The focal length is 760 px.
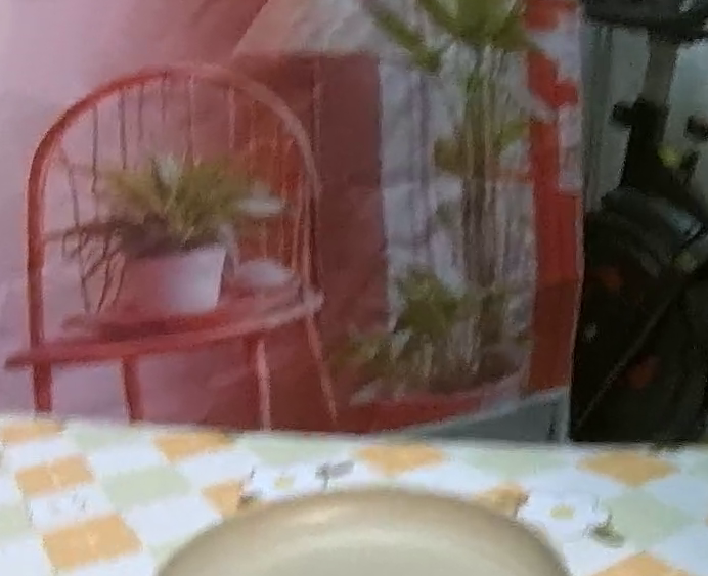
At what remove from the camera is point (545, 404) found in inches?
53.72

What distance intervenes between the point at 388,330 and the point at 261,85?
1.391ft

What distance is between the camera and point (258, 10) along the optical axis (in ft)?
3.287

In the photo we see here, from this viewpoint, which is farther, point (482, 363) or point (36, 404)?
point (482, 363)

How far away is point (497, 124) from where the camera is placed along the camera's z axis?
1.211m

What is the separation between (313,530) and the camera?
0.396 meters

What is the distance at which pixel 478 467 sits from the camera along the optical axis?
493 millimetres

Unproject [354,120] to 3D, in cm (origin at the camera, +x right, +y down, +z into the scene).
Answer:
(0.0, -24.6, 110.0)

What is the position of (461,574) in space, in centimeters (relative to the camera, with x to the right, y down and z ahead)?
(5.3, 14.0, 35.6)

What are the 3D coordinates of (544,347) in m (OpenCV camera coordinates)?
(0.339, 0.100, 1.336)

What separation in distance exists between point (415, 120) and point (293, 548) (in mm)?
863

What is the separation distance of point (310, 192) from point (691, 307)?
66.2 centimetres

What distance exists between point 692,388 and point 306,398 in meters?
0.671

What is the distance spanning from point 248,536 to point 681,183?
1.080 metres

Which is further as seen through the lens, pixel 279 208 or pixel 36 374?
pixel 279 208

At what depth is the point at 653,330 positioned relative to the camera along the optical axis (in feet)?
4.238

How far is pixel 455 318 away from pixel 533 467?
758mm

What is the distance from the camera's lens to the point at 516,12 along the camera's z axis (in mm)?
1187

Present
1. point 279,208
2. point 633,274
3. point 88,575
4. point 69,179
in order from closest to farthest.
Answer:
point 88,575, point 69,179, point 279,208, point 633,274

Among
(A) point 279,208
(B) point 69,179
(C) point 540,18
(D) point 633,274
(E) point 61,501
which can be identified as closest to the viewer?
(E) point 61,501

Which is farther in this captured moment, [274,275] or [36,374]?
[274,275]

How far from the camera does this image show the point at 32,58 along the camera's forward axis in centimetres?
87.5

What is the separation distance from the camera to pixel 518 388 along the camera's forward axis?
52.22 inches
